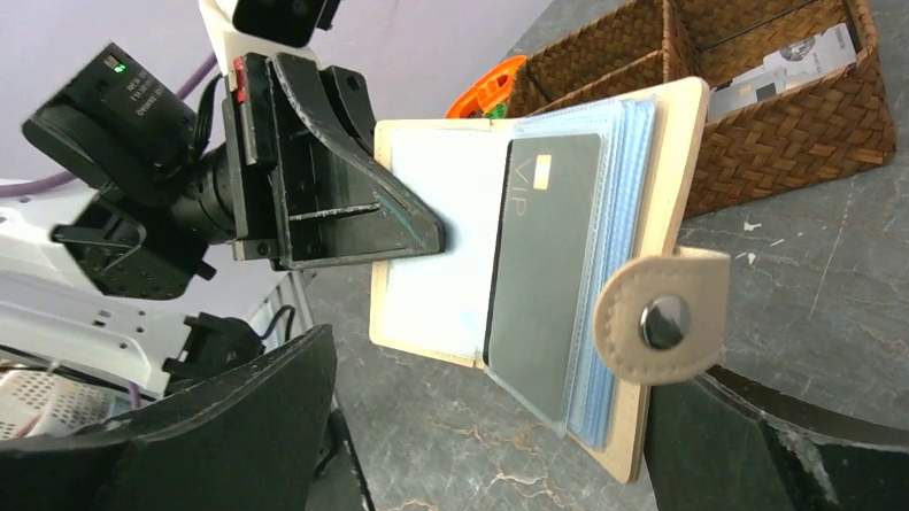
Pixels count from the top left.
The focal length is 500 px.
Is the dark grey credit card located at x=540, y=276 on the right-hand or left-hand side of the brown woven wicker basket located at x=793, y=126 in this picture?
left
Imagine someone sliding the brown woven wicker basket located at x=793, y=126 over to the card holder located at x=469, y=235. Right or left, in the image?
left
To reach the dark grey credit card located at x=540, y=276, which is stationary, would the brown woven wicker basket located at x=793, y=126 move closer to the camera or farther from the camera?
closer
With respect to the picture, does the brown woven wicker basket located at x=793, y=126 head down or up to reach the card holder located at x=469, y=235?
down
Which way does the brown woven wicker basket located at x=793, y=126 have to go in the picture to reach the dark grey credit card located at x=540, y=276? Up or down?
down
